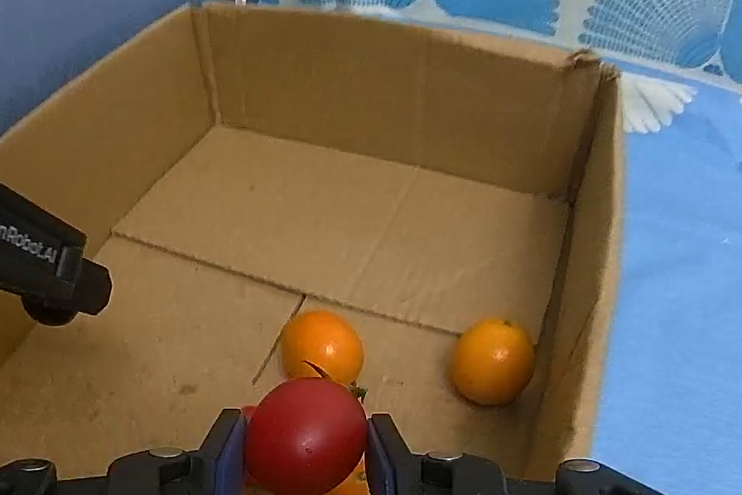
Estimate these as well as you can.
**Question:** Confirm or deny: the orange fruit seen at column 495, row 354 is wider than 8.7 centimeters. Answer in JSON.
**Answer:** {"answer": false}

**Question:** Depth of the orange fruit seen at column 495, row 354 from the viewer? Use centimetres. Answer in JSON.
**Answer:** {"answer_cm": 25.8}

**Question:** please estimate depth for the red tomato seen at column 306, row 436
Use centimetres. Answer in JSON.
**Answer:** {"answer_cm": 12.8}

